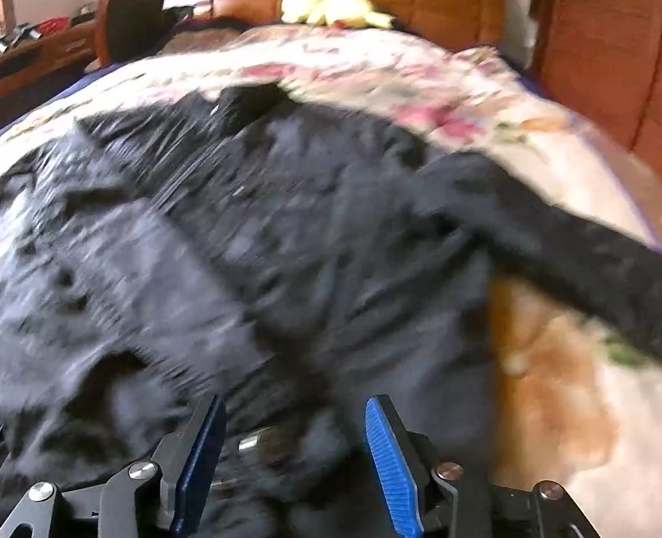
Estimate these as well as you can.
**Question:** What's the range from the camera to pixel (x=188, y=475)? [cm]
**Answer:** Roughly 6.3 centimetres.

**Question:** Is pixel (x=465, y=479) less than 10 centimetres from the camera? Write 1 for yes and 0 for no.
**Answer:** 1

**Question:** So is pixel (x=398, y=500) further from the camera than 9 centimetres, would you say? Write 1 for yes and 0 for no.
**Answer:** 0

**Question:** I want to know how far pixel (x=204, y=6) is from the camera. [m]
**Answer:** Its depth is about 1.213 metres.

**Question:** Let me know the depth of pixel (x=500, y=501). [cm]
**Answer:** Roughly 6.1 centimetres from the viewpoint.

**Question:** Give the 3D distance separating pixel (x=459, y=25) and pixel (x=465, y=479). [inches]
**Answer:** The distance is about 65.0 inches.

